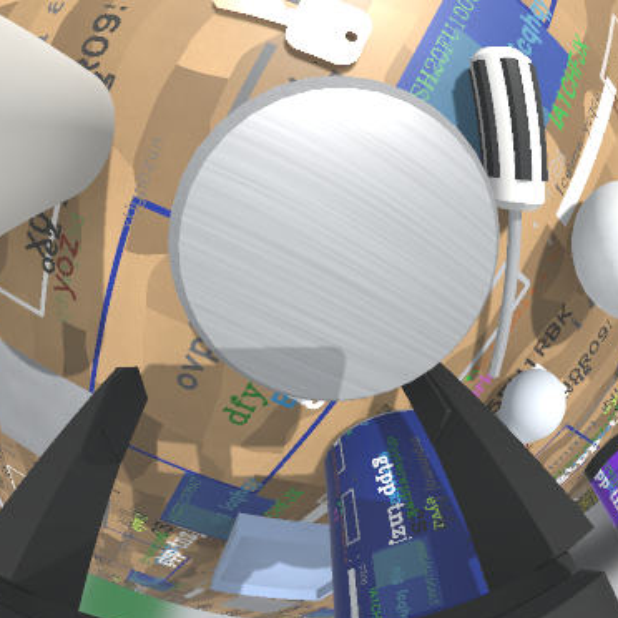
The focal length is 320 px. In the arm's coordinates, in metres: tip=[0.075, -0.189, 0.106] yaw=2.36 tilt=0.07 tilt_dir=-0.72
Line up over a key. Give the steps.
Key: at (311, 27)
Going straight down, the gripper lands at: (275, 353)
Gap right in the image ≈ 0.016 m
Gap up in the image ≈ 0.113 m
Image right, in the arm's axes = (cos(yaw), sin(yaw)) = (cos(2.36), sin(2.36)) = (-0.710, 0.704)
Image up, in the arm's axes = (-sin(yaw), cos(yaw)) = (-0.704, -0.710)
Move = gap right × image right + gap up × image up = 0.016 × (-0.710, 0.704) + 0.113 × (-0.704, -0.710) = (-0.091, -0.069) m
Goal = tip + move = (0.075, -0.189) + (-0.091, -0.069) = (-0.016, -0.258) m
Distance to move = √((-0.091)² + (-0.069)²) = 0.114 m
Already lined up (within 0.02 m)? 0.114 ≥ 0.02, so no
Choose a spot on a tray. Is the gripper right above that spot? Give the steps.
Tray: at (276, 560)
Going straight down, the gripper lands at: (275, 353)
Gap right in the image ≈ -0.006 m
Gap up in the image ≈ -0.206 m
Image right, in the arm's axes = (cos(yaw), sin(yaw)) = (cos(2.36), sin(2.36)) = (-0.710, 0.704)
Image up, in the arm's axes = (-sin(yaw), cos(yaw)) = (-0.704, -0.710)
Move = gap right × image right + gap up × image up = -0.006 × (-0.710, 0.704) + (-0.206) × (-0.704, -0.710) = (0.149, 0.142) m
Goal = tip + move = (0.075, -0.189) + (0.149, 0.142) = (0.224, -0.047) m
Distance to move = √(0.149² + 0.142²) = 0.206 m
Lined up (within 0.02 m)? 0.206 ≥ 0.02, so no
